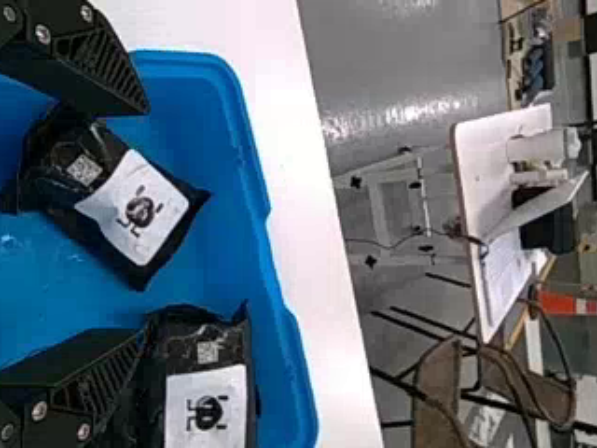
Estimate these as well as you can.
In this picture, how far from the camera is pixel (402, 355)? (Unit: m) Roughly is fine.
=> 2.2 m or so.
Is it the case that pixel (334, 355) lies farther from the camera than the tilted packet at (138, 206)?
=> yes
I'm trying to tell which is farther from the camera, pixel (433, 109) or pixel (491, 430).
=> The more distant is pixel (491, 430).
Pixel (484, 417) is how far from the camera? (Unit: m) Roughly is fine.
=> About 3.3 m from the camera.
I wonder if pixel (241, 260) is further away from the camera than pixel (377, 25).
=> no
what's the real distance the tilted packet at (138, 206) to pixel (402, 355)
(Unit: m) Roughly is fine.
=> Approximately 2.2 m.
